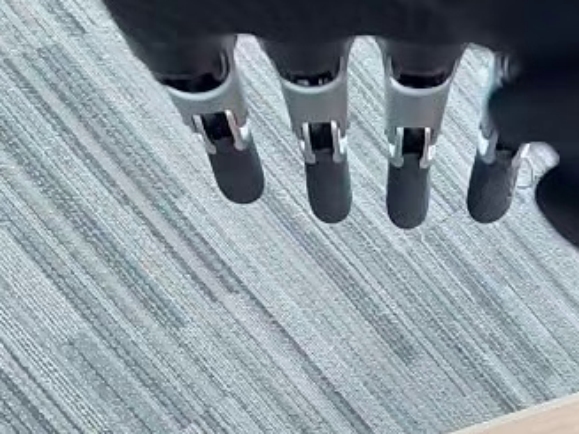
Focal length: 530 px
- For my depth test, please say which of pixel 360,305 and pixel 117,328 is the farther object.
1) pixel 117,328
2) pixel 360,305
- 2
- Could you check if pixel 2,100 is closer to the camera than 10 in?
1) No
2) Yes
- 1
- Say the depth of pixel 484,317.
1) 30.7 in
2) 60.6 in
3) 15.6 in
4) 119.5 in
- 1
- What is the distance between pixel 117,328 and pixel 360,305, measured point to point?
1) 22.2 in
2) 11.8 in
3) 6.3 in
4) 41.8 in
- 2
